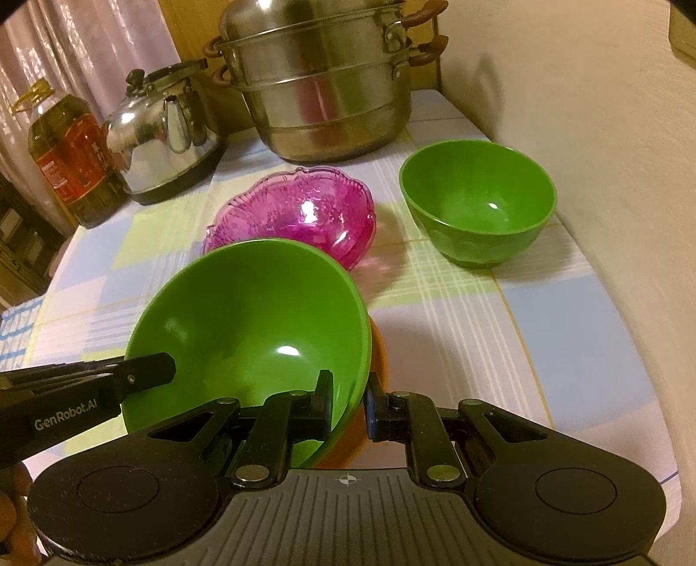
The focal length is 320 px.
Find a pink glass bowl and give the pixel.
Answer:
[296,209]

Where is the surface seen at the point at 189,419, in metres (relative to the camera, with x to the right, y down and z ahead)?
(-0.042, 0.032, 0.076)

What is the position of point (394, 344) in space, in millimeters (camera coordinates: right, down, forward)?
(40, 37, 275)

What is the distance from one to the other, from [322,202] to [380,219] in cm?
7.0

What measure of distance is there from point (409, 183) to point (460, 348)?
0.522 feet

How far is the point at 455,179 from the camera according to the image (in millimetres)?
324

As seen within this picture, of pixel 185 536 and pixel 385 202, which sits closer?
pixel 185 536

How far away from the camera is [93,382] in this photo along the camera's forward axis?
0.324 ft

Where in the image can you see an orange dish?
(376,348)

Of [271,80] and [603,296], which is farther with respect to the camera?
[271,80]

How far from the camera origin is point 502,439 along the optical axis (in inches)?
2.56

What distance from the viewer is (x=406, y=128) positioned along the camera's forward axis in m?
0.487

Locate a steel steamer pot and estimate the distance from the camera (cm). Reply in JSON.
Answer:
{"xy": [322, 83], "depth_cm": 33.9}

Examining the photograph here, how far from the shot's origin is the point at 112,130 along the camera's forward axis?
39.9cm

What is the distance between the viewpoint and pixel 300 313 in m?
0.188

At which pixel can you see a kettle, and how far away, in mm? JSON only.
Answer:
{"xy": [165, 131], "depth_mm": 405}

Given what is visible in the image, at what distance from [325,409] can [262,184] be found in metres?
0.335

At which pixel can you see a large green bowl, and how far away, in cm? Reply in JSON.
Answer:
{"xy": [248, 314], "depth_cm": 19.6}

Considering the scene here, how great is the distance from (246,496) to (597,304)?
33.7cm

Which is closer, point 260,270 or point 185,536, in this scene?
point 185,536

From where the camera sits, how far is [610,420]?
19.1 centimetres

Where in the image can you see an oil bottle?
(70, 161)

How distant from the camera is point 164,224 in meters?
0.464
